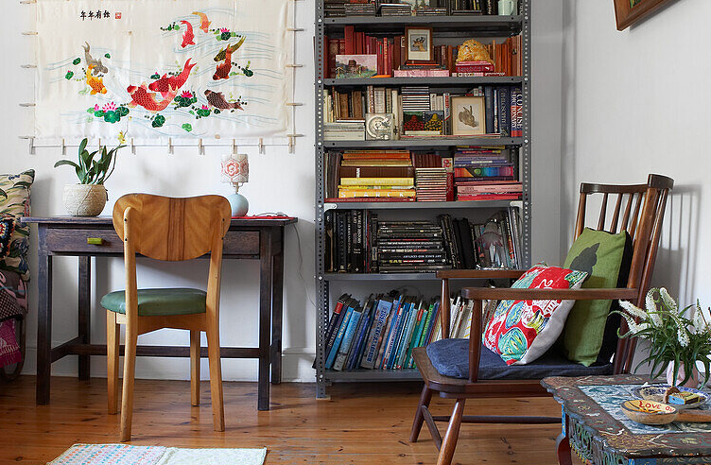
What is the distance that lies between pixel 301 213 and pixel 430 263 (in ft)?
2.36

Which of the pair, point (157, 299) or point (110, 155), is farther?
point (110, 155)

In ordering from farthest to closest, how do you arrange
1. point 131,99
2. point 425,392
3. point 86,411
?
point 131,99, point 86,411, point 425,392

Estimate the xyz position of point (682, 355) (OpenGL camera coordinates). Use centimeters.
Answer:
(76, -29, -165)

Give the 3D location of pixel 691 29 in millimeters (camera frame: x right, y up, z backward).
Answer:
(1020, 616, -2116)

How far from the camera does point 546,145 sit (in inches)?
136

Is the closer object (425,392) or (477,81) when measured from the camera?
(425,392)

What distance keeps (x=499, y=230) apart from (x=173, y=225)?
1514 mm

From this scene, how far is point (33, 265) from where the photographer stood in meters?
3.55

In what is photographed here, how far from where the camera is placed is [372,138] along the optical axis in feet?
10.4

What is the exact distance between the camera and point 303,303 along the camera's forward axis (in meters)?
3.52

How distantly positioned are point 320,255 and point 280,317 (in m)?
0.38

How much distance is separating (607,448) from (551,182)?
7.09 feet

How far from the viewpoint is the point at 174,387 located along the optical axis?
3376mm

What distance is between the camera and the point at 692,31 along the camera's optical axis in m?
2.11

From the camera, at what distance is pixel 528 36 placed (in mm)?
3104

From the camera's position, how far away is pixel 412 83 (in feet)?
10.6

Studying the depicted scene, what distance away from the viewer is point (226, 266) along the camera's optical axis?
3479 millimetres

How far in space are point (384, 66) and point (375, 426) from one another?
1617mm

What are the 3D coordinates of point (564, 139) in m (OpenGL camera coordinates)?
(1.02, 0.45, -3.40)

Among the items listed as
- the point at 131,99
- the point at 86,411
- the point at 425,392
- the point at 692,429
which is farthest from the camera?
the point at 131,99

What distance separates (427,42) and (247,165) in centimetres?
103
